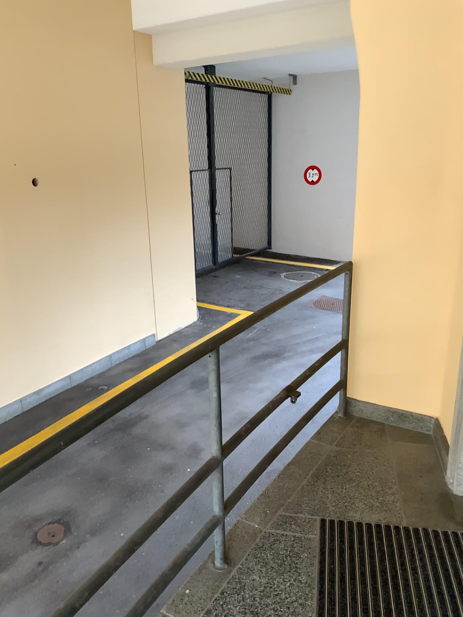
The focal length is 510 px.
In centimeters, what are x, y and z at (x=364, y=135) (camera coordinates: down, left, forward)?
(-87, -70, 267)

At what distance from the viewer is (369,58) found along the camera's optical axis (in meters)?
2.55

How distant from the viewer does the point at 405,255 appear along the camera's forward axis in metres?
2.72

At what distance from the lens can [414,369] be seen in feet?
9.38

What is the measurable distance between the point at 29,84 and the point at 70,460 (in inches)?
131

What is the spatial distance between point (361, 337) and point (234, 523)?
4.24 ft

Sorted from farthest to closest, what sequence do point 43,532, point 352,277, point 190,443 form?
point 190,443
point 43,532
point 352,277

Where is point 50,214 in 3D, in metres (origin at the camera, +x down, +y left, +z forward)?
(-0.85, 1.75, 4.98)

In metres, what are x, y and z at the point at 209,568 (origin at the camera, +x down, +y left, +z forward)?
(1.02, 0.08, 1.95)

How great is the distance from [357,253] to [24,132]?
11.2 feet

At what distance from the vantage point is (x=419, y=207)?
2.62m

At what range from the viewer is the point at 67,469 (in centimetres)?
410

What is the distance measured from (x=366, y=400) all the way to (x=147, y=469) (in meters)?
1.92

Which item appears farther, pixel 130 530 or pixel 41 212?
pixel 41 212

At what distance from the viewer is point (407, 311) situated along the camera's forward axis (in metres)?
2.79

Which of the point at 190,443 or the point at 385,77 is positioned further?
the point at 190,443

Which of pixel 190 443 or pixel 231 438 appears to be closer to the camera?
pixel 231 438

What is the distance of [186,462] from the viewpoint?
4.15m

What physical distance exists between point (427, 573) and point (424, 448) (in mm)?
873

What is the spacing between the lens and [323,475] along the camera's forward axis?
8.23 ft

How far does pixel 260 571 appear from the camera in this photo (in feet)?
6.36

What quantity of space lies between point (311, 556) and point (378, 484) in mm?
587

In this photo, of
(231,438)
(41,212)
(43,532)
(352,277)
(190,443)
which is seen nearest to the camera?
(231,438)
